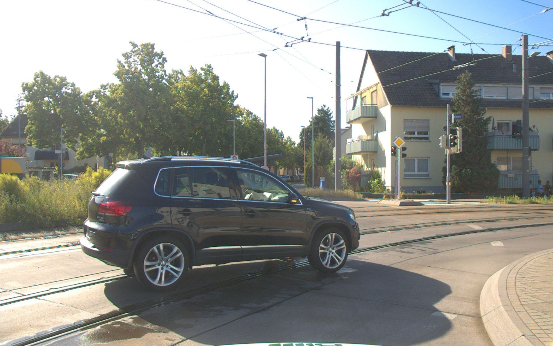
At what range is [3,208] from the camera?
11.4m

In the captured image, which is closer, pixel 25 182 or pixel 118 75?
pixel 25 182

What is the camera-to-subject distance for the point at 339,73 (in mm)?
31377

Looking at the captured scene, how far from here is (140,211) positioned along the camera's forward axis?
18.9 ft

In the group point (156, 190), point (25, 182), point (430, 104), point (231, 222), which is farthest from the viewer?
point (430, 104)

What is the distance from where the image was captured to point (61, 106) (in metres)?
46.7

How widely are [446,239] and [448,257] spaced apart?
7.20ft

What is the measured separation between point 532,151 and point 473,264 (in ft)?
110

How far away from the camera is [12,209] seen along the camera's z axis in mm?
11643

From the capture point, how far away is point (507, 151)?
36.7 m

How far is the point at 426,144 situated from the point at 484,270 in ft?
97.5

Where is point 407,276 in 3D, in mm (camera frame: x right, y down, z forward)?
(1895, 1518, 6990)

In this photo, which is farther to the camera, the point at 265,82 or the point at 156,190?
the point at 265,82

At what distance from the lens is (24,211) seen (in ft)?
39.0

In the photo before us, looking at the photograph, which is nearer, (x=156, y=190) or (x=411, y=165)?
(x=156, y=190)

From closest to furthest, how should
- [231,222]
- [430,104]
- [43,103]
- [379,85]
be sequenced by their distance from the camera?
[231,222]
[430,104]
[379,85]
[43,103]

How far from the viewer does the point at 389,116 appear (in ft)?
118

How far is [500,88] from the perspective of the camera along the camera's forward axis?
3697 centimetres

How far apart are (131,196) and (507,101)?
3693 centimetres

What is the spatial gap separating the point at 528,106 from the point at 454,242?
2401 cm

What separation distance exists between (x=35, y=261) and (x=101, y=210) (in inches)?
115

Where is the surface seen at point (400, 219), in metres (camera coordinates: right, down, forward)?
(3.74, 1.48, 14.57)

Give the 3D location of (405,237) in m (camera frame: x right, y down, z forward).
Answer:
(2.89, 1.49, 10.77)
